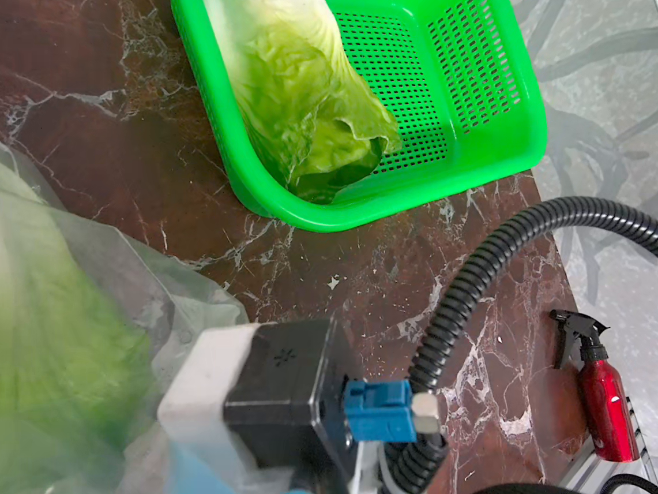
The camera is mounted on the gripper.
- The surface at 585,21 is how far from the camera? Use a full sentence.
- Seen from the camera, the surface at 585,21 lies at a depth of 556 mm.
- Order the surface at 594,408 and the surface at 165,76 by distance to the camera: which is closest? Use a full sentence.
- When the surface at 594,408 and the surface at 165,76 are compared by distance to the camera, the closer is the surface at 165,76.
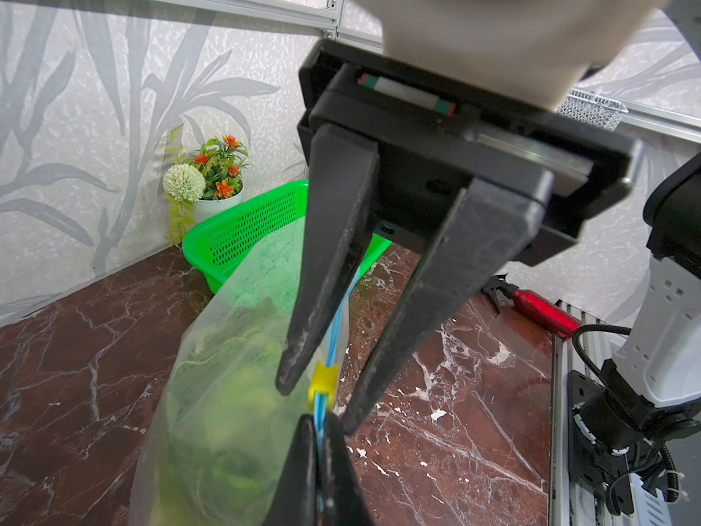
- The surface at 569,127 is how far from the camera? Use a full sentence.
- Seen from the camera, the surface at 569,127 lies at a depth of 85 mm.
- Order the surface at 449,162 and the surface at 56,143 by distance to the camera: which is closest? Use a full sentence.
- When the surface at 449,162 and the surface at 56,143 are compared by distance to the camera, the closer is the surface at 449,162.
